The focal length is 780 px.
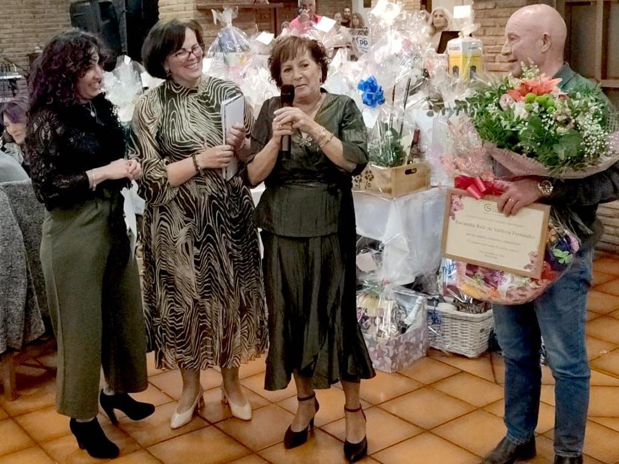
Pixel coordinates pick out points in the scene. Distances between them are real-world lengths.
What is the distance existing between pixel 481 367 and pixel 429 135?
3.45 ft

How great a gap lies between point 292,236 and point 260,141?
1.07 ft

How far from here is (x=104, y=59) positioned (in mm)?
2588

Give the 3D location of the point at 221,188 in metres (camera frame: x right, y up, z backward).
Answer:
(-0.30, 0.15, -2.69)

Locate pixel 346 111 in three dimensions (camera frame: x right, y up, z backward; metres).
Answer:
(0.12, 0.38, -2.45)

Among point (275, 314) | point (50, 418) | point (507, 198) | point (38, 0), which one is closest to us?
point (507, 198)

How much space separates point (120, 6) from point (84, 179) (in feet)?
17.7

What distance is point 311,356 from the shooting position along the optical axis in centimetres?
251

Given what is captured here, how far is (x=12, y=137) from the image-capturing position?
4.05 metres

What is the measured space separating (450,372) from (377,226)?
2.33ft

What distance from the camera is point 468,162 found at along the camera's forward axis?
2227mm

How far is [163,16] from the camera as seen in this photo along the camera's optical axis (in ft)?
24.5

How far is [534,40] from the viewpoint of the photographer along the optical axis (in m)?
2.13

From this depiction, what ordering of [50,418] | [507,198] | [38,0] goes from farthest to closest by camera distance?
[38,0] > [50,418] > [507,198]

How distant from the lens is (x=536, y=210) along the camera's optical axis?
2112mm

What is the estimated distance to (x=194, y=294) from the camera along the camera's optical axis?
108 inches

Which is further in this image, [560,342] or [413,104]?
[413,104]

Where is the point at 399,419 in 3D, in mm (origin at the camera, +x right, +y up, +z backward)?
(337, -705, -2939)

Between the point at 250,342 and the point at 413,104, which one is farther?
the point at 413,104

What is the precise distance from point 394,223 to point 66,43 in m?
1.59

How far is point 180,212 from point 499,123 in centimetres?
115

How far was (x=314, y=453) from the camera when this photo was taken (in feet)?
8.80

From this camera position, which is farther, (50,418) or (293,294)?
(50,418)
